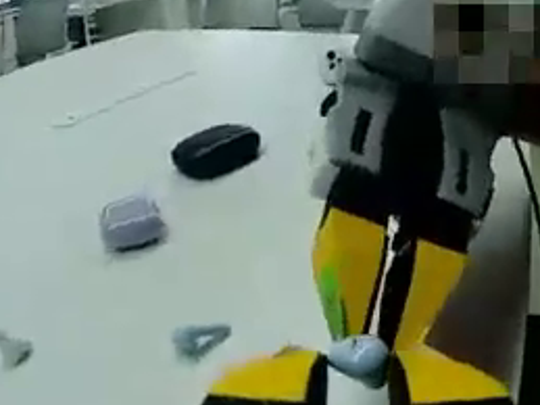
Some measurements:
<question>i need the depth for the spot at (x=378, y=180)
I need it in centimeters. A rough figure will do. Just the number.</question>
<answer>16</answer>
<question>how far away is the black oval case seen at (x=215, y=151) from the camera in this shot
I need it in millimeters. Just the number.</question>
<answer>412</answer>
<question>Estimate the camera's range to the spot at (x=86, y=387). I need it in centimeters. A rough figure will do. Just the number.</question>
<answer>21</answer>
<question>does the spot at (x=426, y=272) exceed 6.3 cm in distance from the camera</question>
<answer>yes</answer>
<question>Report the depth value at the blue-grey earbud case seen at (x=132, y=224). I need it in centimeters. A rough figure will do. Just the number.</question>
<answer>32</answer>
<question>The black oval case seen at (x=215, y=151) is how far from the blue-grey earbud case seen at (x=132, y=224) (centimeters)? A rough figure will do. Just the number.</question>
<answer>13</answer>
